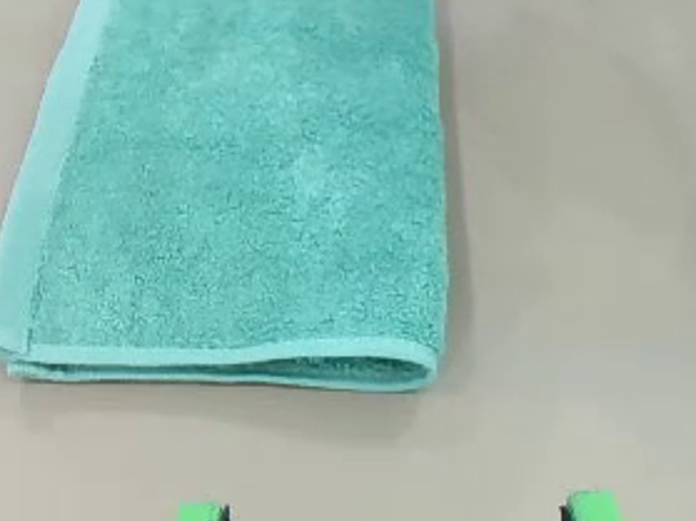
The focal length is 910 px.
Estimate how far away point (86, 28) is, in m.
0.411
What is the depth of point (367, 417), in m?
0.321
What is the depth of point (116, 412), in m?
0.311
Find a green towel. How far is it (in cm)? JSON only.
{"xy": [225, 215], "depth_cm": 36.1}
